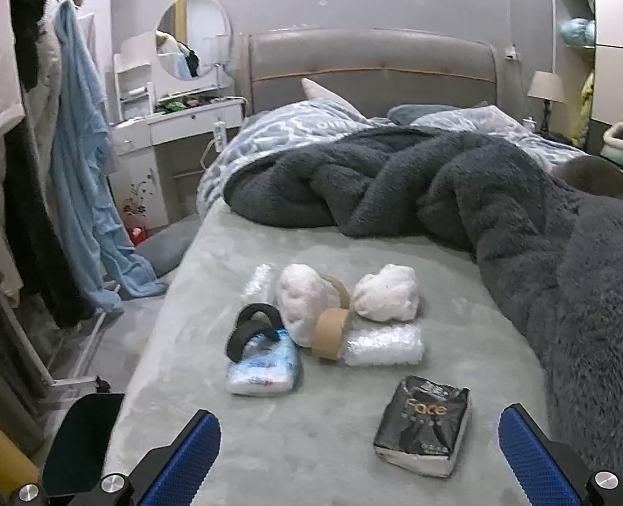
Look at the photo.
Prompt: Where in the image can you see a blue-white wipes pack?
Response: (263, 366)

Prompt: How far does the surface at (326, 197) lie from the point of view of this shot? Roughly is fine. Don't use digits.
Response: Five hundred thirty-nine millimetres.

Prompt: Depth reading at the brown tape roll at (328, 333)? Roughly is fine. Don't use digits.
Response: Two hundred seventy-four millimetres.

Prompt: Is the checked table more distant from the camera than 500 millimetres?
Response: No checked table in view.

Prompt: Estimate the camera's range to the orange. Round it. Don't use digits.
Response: Not in view.

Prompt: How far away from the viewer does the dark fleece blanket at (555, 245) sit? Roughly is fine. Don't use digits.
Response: Three hundred four millimetres.

